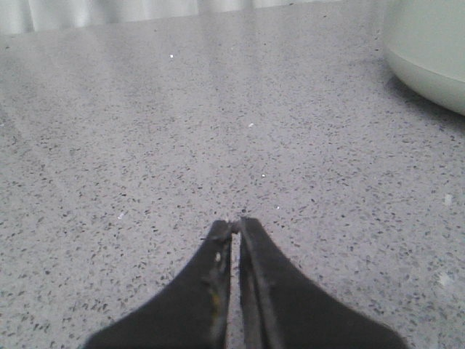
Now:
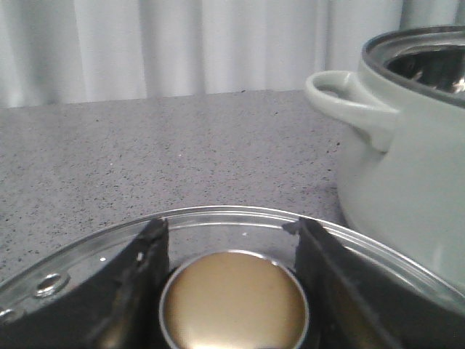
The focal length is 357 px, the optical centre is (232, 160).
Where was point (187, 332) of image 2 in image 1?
out of view
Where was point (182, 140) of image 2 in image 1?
[233, 39]
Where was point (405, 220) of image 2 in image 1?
[444, 28]
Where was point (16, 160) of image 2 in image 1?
[91, 57]
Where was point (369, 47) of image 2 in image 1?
out of view
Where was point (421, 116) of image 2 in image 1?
out of view
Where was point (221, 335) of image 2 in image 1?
out of view
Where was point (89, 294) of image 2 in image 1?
on the gripper
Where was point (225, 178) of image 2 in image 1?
[275, 60]
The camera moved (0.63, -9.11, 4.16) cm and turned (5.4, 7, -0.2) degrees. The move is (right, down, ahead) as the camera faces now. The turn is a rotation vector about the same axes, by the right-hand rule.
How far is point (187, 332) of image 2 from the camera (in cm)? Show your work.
In image 1: out of view, so can't triangulate
Estimated depth: about 8.5 cm
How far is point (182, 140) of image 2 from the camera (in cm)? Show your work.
In image 1: (233, 39)
Lens distortion: small
Without the rotation = (233, 39) rotated by (-5.4, -7, 0.2) degrees = (190, 75)
Disparity in y = 75 - 140 = -65 px
Pixels from centre = 75 - 160 = -85 px
Depth = (focal length * move down - pixels from centre * move ahead) / disparity = (357 * (-9.11) - (-85) * 4.16) / (-65) = (-3252.27 - (-353.6)) / (-65) = -2898.67 / (-65) = 44.6 cm
